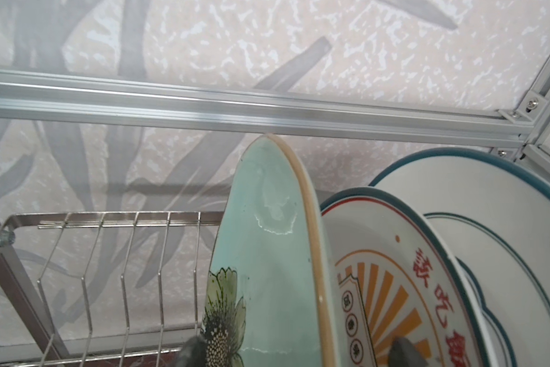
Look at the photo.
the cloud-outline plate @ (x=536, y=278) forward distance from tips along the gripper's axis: 0.04 m
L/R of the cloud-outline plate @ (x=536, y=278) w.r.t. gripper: Right
